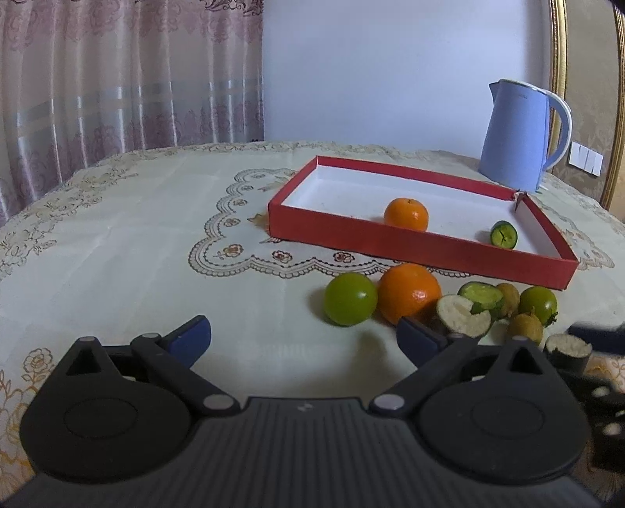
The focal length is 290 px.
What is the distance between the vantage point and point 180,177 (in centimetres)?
41.9

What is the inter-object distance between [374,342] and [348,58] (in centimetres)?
117.8

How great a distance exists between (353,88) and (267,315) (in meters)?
1.136

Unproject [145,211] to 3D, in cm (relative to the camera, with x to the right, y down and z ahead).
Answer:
(-19.7, -4.6, 31.8)

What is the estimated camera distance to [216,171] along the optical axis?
0.441 metres

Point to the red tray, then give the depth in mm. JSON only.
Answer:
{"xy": [410, 244], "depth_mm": 232}

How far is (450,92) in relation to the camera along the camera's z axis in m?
0.923

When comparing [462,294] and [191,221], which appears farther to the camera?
[191,221]

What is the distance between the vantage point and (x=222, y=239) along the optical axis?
26.7 centimetres

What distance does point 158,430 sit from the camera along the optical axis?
0.047 m

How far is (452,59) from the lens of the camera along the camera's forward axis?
84.1cm

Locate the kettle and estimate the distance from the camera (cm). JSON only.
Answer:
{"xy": [520, 137], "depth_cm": 44.0}

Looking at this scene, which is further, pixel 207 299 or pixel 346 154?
pixel 346 154

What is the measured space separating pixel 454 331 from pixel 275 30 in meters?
1.360

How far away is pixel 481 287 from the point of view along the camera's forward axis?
168 millimetres

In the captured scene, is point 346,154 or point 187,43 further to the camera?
point 187,43

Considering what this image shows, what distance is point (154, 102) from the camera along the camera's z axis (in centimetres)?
77.4

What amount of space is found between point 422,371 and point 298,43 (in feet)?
4.335

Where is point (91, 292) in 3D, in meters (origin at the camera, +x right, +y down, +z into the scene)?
(-0.175, 0.035, 0.190)
